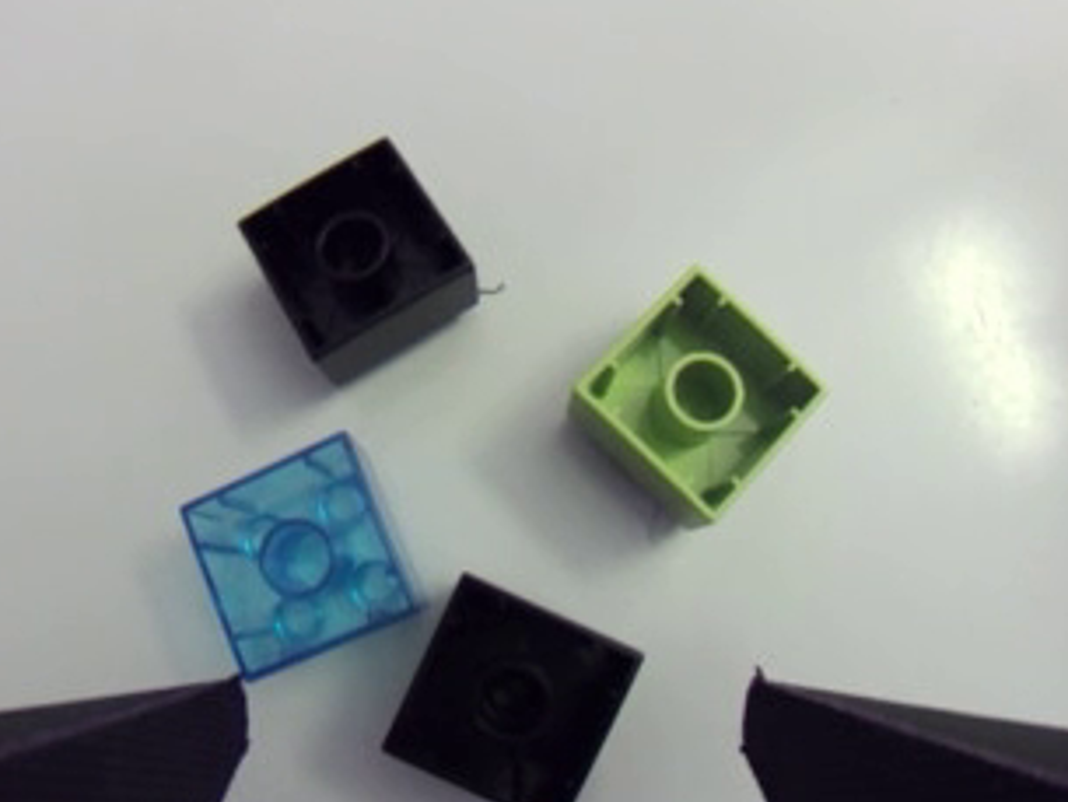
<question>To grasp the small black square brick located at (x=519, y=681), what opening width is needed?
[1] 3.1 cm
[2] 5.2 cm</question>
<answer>1</answer>
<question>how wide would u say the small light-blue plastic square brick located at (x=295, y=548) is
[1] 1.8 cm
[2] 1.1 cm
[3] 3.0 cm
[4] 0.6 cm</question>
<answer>3</answer>
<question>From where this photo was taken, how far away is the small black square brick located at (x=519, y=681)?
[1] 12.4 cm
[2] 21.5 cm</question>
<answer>1</answer>
